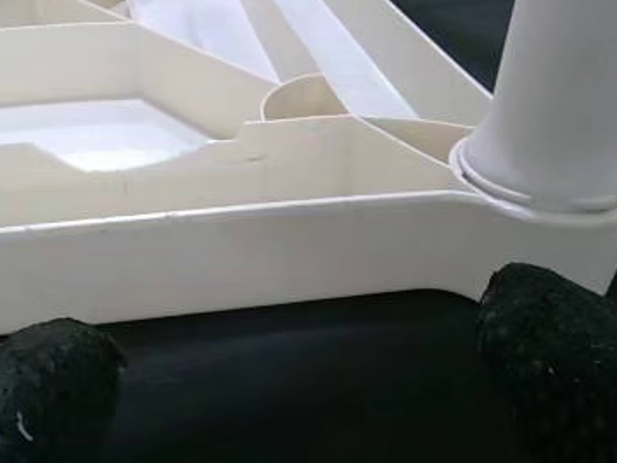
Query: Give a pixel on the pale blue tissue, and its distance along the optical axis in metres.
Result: I can't spot any pale blue tissue.
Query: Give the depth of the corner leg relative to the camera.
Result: About 0.159 metres
